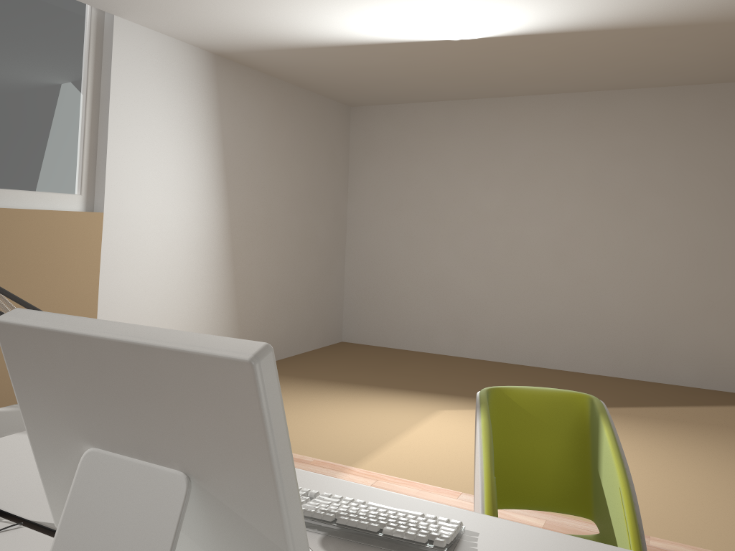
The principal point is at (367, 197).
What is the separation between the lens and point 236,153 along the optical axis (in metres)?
5.36

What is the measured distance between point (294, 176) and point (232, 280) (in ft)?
4.22

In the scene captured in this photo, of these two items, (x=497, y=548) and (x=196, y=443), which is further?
(x=497, y=548)

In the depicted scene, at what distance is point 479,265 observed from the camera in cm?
636

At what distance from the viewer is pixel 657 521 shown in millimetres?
2824

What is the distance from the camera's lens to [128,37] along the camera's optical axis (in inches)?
171

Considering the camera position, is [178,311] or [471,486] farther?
[178,311]

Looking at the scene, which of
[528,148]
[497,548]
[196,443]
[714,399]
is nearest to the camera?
[196,443]

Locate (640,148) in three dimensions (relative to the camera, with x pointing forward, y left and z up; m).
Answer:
(5.74, -2.48, 0.44)

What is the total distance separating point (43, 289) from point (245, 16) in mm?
2116

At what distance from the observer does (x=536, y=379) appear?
5.51 m

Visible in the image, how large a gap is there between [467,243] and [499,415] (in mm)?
4643

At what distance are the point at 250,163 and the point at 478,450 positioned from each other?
424cm

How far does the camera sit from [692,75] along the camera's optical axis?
526 centimetres

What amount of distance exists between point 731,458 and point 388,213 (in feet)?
12.9

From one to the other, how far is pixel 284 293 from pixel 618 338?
3101mm

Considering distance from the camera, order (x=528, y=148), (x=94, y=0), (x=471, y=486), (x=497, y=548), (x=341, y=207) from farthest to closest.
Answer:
(x=341, y=207), (x=528, y=148), (x=94, y=0), (x=471, y=486), (x=497, y=548)

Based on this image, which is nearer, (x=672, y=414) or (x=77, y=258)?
(x=77, y=258)

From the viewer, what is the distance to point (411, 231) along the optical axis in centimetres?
672

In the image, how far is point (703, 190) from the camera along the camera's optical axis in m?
5.49

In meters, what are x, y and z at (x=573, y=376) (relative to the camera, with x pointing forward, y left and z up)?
(5.70, -1.86, -1.61)

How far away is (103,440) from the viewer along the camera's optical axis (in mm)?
864

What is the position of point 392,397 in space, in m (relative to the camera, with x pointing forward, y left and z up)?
(4.77, -0.19, -1.51)
